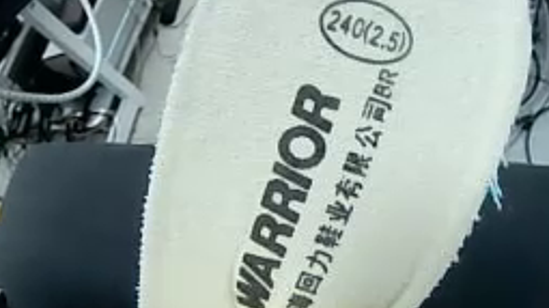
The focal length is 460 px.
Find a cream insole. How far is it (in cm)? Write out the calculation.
Position in the image: (341, 132)
Endpoints: (161, 112), (480, 203)
Size in pixels = √((480 − 161)² + (203 − 112)²) = 332 px
True size ≈ 7.1 cm
Distance from the camera = focal length × true size / size in pixels = 460 × 7.1 / 332 = 9.8 cm
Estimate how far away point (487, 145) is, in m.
0.086
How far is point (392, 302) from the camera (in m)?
0.100
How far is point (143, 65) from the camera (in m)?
1.717
